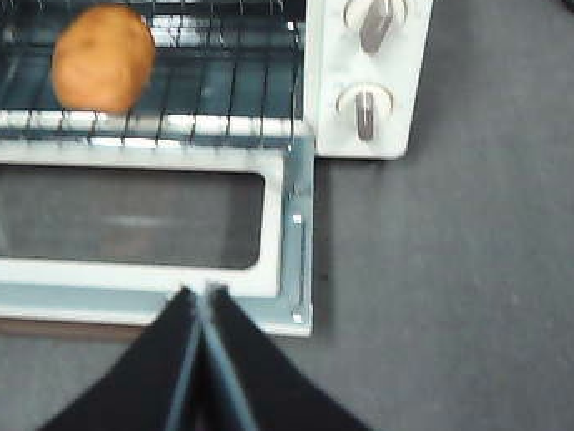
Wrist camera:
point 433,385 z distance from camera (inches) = 18.6
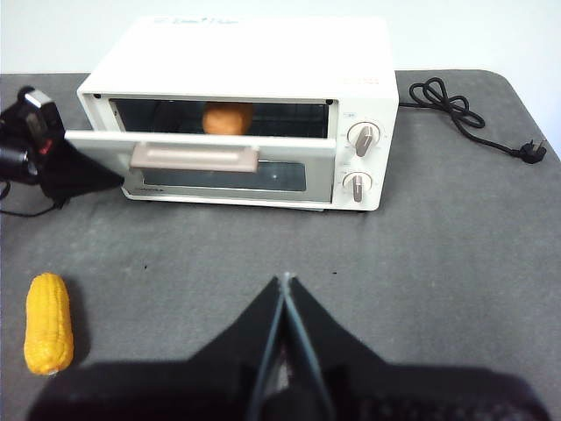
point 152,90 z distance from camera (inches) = 17.1
